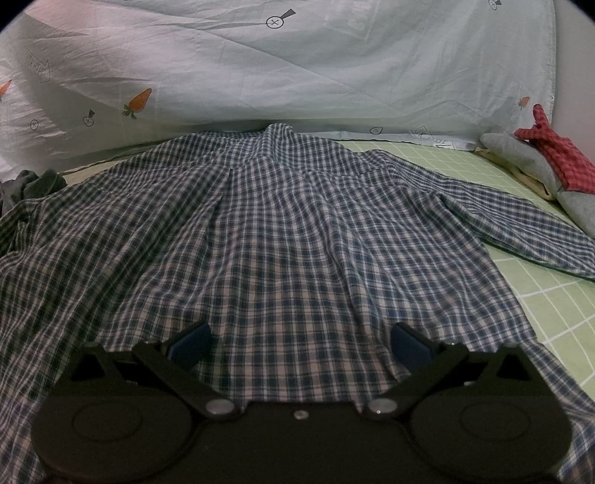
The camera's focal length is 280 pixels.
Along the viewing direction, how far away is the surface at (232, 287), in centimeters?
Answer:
16.5
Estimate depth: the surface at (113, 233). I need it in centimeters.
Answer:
19.1
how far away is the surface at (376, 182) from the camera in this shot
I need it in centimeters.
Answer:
28.7
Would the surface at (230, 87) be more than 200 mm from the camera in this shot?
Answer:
yes
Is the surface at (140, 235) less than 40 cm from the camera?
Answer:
yes
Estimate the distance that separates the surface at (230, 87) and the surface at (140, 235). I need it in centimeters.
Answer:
30.2
